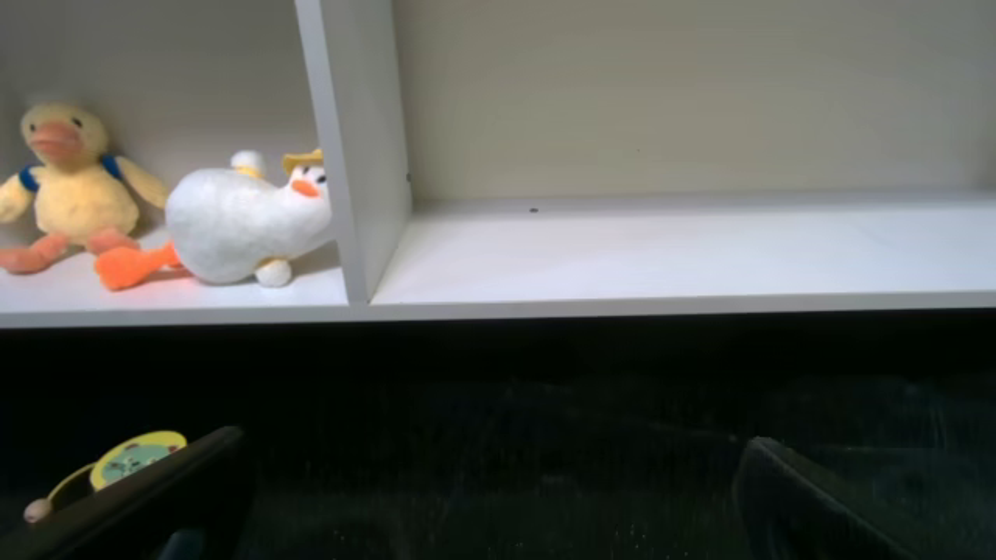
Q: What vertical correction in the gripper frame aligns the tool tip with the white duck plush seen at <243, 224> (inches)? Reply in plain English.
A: The up/down move of the end effector in its own frame that lines it up with the white duck plush seen at <243, 224> is 1.9 inches down.
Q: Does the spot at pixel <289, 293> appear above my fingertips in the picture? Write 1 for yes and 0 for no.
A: 1.
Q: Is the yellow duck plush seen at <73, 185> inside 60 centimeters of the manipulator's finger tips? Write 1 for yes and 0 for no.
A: 1
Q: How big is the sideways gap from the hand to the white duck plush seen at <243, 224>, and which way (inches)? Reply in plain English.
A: Compared with the fingertips, the white duck plush seen at <243, 224> sits off to the side by 6.7 inches to the left.
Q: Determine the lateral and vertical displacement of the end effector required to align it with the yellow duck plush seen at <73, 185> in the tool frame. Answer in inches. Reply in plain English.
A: In the tool frame, pointing the fingers straight at the yellow duck plush seen at <73, 185> calls for a shift of 12.7 inches to the left and 1.6 inches down.
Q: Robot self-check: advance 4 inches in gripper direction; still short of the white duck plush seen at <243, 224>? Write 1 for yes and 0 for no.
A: 1
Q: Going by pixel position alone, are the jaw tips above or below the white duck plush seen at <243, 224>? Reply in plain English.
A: The jaw tips appear below the white duck plush seen at <243, 224> in the frame.
